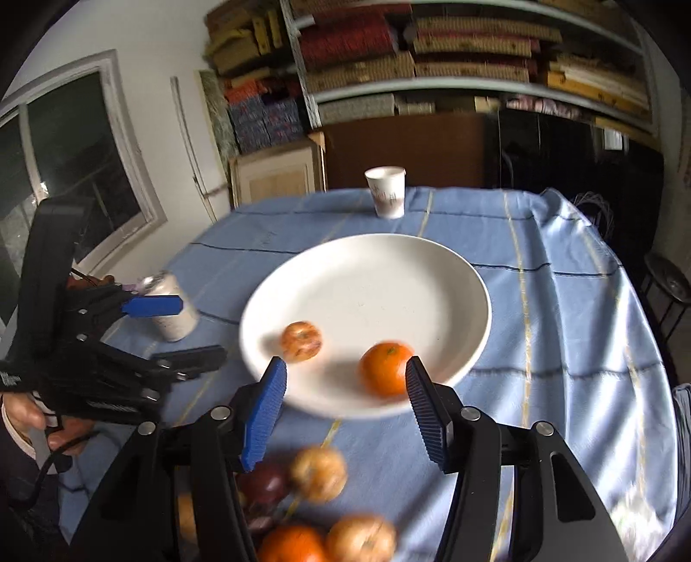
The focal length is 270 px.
What distance separates point (310, 510) from the camera? Roughly is fine. Tell me briefly.
Answer: The camera is 15cm from point (310, 510).
What distance separates point (310, 263) from the camera? Roughly is fine. Tell me briefly.
Answer: The camera is 35cm from point (310, 263).
What distance separates the round white plate seen at (432, 259) from the camera? Roughly is fine. Tell me briefly.
Answer: The camera is 32cm from the round white plate seen at (432, 259).
What distance separates point (369, 164) from the camera? Roughly is fine. Tell me briefly.
Answer: The camera is 120cm from point (369, 164).
What distance separates point (563, 273) from the camera? Roughly is fine. Tell me briefly.
Answer: The camera is 27cm from point (563, 273).
What distance separates point (378, 171) from the camera? Roughly is fine. Tell me briefly.
Answer: The camera is 46cm from point (378, 171).
Depth to point (206, 501), please. Roughly is fine. Tell me briefly.
Answer: About 4cm.
